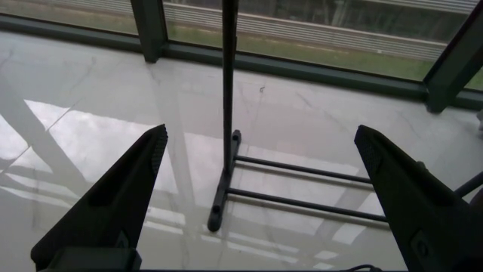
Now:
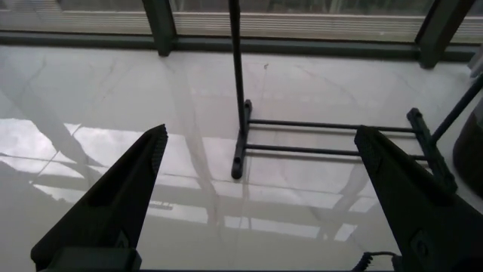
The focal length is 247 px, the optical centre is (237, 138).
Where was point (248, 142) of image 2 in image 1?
[232, 185]
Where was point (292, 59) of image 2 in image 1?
[291, 83]
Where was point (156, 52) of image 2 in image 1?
[142, 57]
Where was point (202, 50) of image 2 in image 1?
[194, 60]
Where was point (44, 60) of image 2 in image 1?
[12, 49]
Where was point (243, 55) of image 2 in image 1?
[237, 74]
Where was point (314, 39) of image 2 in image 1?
[317, 64]
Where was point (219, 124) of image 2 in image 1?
[202, 156]
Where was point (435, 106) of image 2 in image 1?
[440, 159]
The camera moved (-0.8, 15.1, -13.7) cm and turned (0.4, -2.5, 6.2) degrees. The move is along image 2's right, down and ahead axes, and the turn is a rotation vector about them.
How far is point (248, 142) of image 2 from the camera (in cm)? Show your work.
Same point in image 1: (232, 185)
Lens distortion: small
With the camera's turn undone = (232, 185) rotated by (-0.4, 2.5, -6.2) degrees = (248, 186)
Shift in y = 186 − 142 = 44 px
Pixels from centre = 186 − 138 = 48 px
Depth = (focal length × move down − pixels from centre × move ahead) ÷ shift = (247 × 15.1 − 48 × (-13.7)) ÷ 44 = (3729.7 − (-657.6)) ÷ 44 = 4387.3 ÷ 44 = 99.7 cm
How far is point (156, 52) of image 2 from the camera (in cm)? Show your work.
Same point in image 1: (142, 57)
Lens distortion: small
With the camera's turn undone = (142, 57) rotated by (-0.4, 2.5, -6.2) degrees = (146, 70)
Shift in y = 70 − 52 = 18 px
Pixels from centre = 70 − 138 = -68 px
Depth = (focal length × move down − pixels from centre × move ahead) ÷ shift = (247 × 15.1 − (-68) × (-13.7)) ÷ 18 = (3729.7 − 931.6) ÷ 18 = 2798.1 ÷ 18 = 155.4 cm
